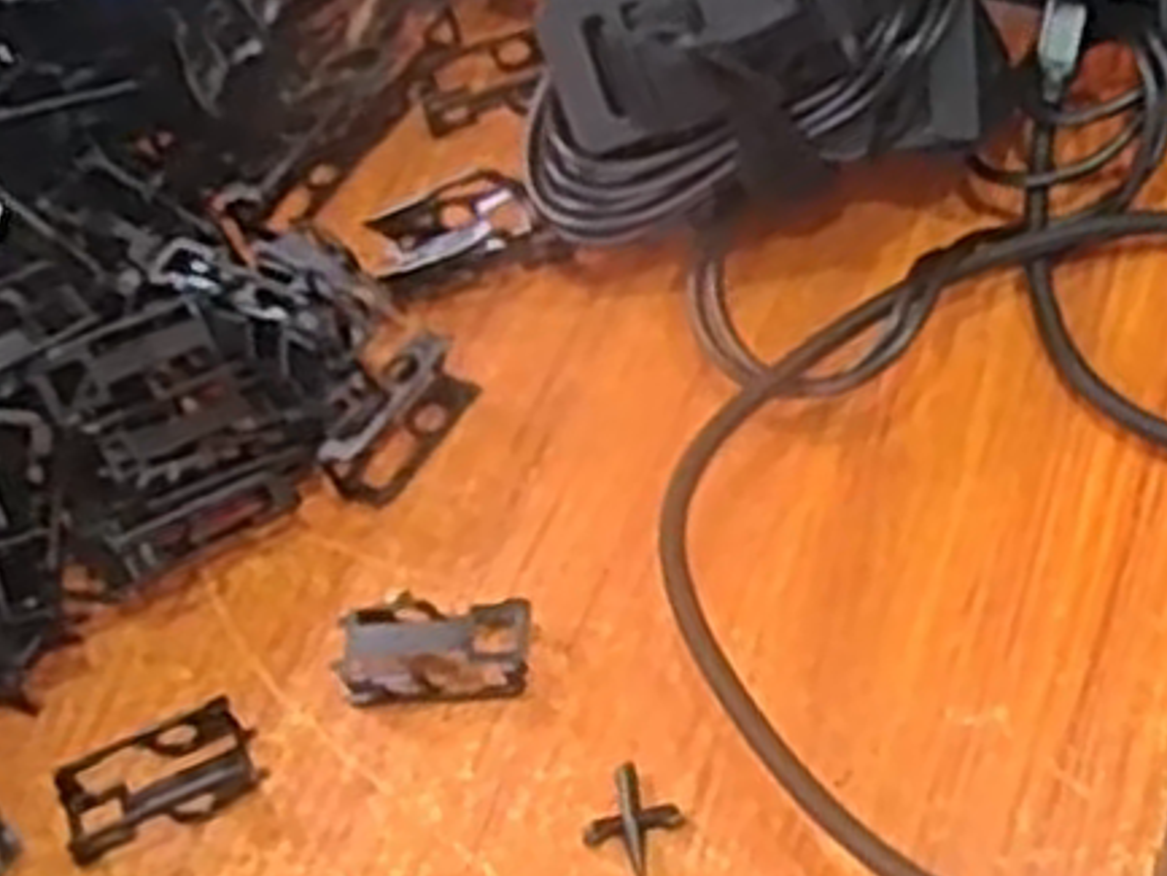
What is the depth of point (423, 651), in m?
0.361
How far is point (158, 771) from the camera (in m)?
0.355
